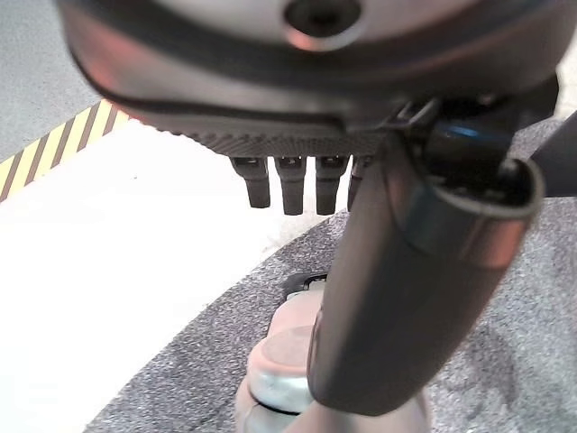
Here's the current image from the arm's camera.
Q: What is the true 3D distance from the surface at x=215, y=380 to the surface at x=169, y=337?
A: Looks like 109 mm.
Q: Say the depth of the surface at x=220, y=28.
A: I'd say 47 mm.
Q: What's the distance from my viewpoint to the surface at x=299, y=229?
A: Close to 514 mm.
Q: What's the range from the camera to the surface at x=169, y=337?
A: It's 480 mm away.
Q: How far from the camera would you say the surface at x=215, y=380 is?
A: The surface at x=215, y=380 sits about 461 mm away.
